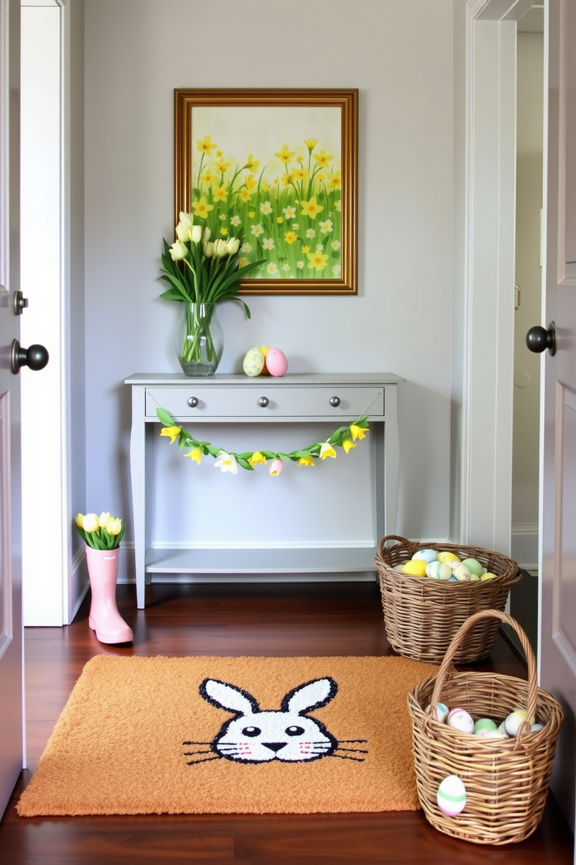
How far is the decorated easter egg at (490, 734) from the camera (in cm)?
189.4
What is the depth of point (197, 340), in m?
3.512
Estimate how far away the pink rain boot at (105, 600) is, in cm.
304.7
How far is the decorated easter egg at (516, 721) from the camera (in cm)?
194.6
